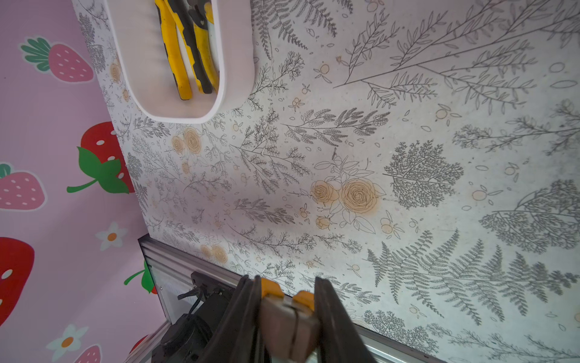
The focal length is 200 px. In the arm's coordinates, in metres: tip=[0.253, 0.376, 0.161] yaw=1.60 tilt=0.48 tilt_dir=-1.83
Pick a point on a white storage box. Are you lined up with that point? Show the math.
White storage box: pixel (133, 17)
Spot straight below the gripper: (286, 294)
Gap right in the picture ≈ -0.261 m
Gap up in the picture ≈ 0.170 m
Picture right, in the arm's axes = (cos(yaw), sin(yaw)) = (cos(1.60), sin(1.60)) = (-0.029, 1.000)
Picture up, in the arm's axes = (-sin(yaw), cos(yaw)) = (-1.000, -0.029)
Move = gap right × picture right + gap up × picture up = -0.261 × (-0.029, 1.000) + 0.170 × (-1.000, -0.029) = (-0.162, -0.266) m
Target = tip + move = (0.253, 0.376) + (-0.162, -0.266) = (0.091, 0.110) m
Length of the move = √((-0.162)² + (-0.266)²) = 0.311 m
Lined up (within 0.02 m)? 0.311 ≥ 0.02, so no
